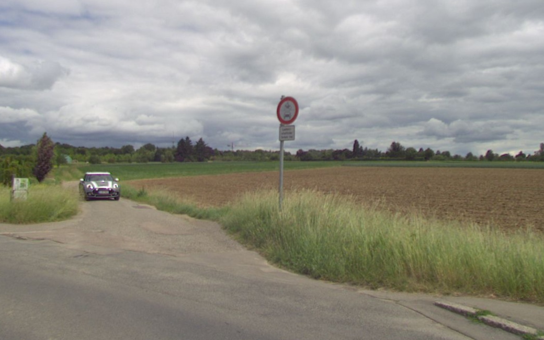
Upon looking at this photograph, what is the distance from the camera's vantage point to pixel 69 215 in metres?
16.3

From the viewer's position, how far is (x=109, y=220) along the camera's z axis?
1499 cm

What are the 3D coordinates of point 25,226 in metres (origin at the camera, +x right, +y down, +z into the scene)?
(-6.56, 1.47, 13.55)

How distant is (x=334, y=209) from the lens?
32.5 ft

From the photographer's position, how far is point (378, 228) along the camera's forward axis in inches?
392

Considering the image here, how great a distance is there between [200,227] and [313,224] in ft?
15.4

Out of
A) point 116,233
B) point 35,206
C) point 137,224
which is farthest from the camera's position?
point 35,206

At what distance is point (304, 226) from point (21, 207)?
9.20 meters

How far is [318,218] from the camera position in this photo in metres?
9.63

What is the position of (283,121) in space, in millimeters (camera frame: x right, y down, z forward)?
(238, -1011, 11095)

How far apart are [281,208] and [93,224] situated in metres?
6.12

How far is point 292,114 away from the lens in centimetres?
1096

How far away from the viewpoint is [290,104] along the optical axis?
1104cm

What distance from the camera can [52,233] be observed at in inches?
485

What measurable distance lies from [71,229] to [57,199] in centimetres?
419

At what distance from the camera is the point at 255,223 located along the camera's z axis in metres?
10.9

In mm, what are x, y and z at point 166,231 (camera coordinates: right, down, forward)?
(-2521, 1427, 12294)

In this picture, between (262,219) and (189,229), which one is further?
(189,229)

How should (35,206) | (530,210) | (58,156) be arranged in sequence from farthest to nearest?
(58,156) → (530,210) → (35,206)

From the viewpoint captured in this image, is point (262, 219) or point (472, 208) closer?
point (262, 219)

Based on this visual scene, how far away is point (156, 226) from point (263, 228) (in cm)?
410

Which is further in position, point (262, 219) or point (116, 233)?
point (116, 233)

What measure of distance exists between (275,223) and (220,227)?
328 centimetres
